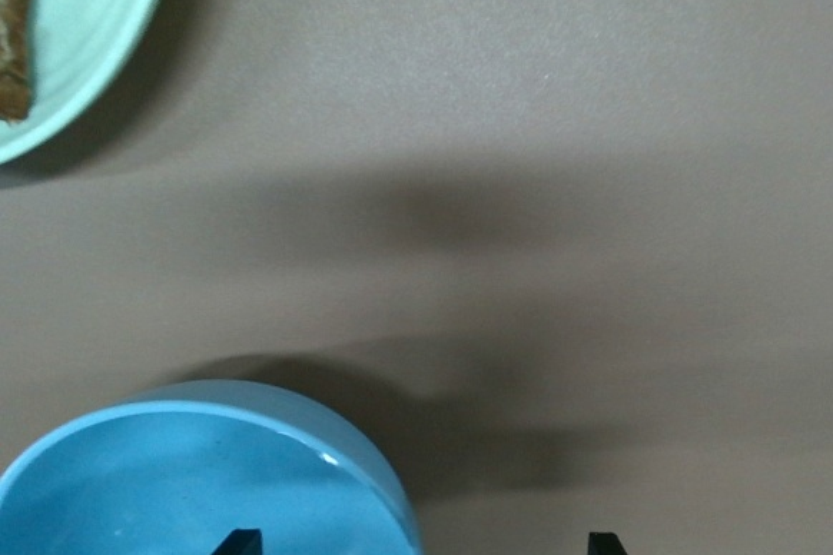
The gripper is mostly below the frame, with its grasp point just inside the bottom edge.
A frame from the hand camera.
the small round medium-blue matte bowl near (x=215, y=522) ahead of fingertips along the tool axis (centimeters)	4.6
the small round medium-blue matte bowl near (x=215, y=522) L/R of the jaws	left
